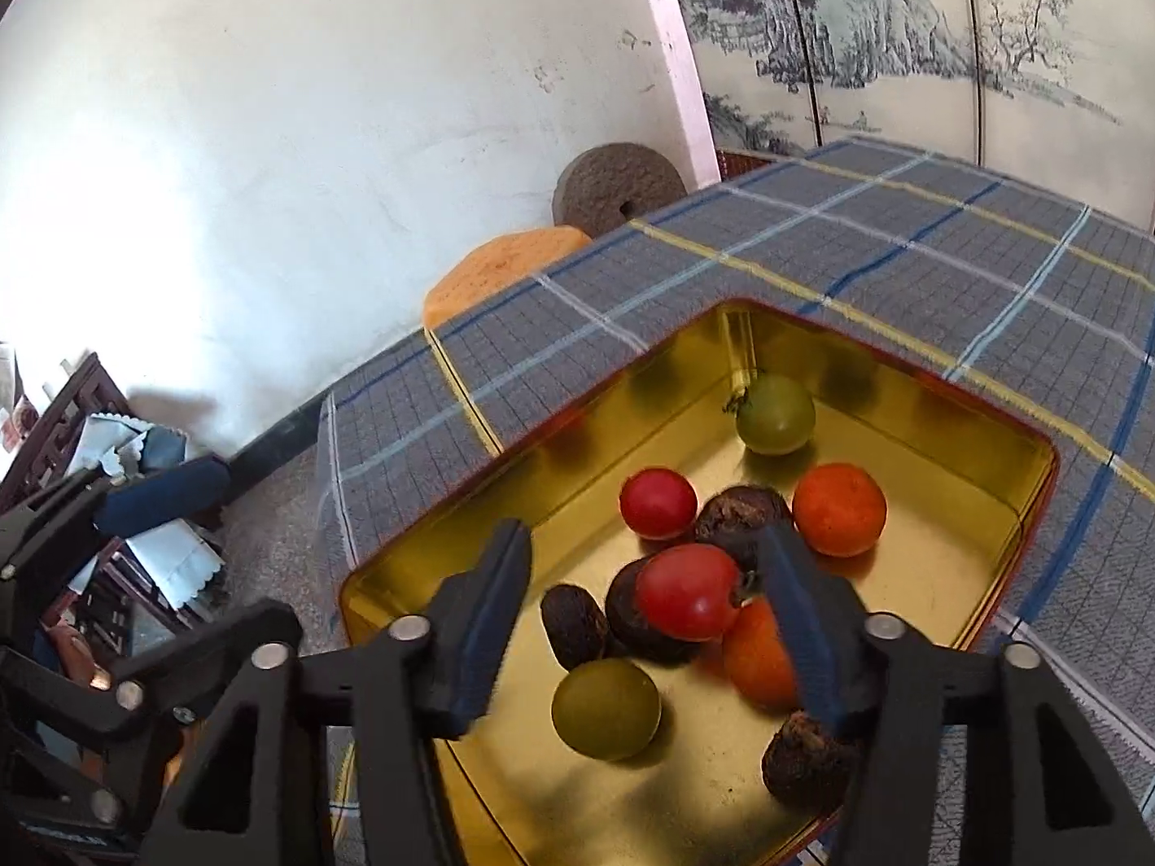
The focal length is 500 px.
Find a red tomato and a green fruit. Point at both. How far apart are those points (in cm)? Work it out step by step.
Red tomato: pixel (686, 592), depth ≈ 14.5 cm
Green fruit: pixel (605, 705), depth ≈ 13.1 cm
Gap across the image ≈ 4.1 cm
Depth gap = 14.5 - 13.1 = 1.4 cm
Distance = √(gap across the image² + depth gap²) = √(4.1² + 1.4²) = 4.3 cm
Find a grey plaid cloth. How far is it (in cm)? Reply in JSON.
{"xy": [1007, 272], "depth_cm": 28.3}
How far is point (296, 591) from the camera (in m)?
1.029
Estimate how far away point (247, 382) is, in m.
1.291
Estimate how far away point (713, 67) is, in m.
1.333
